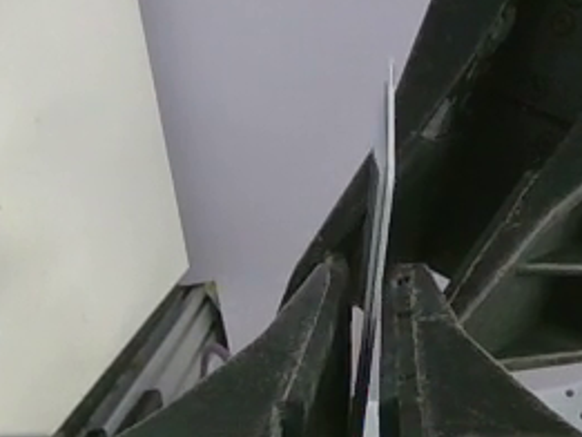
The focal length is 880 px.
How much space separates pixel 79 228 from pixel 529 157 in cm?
43.0

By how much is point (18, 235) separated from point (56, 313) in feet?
0.198

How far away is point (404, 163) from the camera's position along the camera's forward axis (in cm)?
18.6

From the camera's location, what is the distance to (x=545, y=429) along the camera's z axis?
0.253ft

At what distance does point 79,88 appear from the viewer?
624 mm

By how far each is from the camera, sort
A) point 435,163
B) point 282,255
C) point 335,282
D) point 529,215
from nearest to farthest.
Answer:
1. point 335,282
2. point 529,215
3. point 435,163
4. point 282,255

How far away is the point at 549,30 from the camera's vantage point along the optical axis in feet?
0.689

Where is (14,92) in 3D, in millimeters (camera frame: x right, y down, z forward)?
(-158, -74, 527)

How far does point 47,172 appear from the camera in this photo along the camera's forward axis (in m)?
0.558

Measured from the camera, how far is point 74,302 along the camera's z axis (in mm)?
572

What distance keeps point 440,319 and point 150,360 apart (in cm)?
60.3

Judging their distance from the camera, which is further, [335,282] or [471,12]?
[471,12]

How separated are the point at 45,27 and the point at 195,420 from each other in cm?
53.8

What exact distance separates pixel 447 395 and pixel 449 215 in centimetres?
13.5

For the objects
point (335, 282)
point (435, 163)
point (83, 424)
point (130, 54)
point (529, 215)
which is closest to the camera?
point (335, 282)

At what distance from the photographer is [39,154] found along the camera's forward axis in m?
0.547

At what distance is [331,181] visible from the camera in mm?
831

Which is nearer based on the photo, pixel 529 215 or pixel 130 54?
pixel 529 215

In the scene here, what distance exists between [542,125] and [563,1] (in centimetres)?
3.2

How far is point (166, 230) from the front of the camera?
781mm

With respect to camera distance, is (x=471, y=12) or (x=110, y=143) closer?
(x=471, y=12)

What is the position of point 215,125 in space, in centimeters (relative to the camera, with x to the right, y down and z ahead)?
(-6.8, -8.7, 83.0)

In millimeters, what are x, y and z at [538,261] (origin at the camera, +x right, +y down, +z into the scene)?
(54, 9, 185)
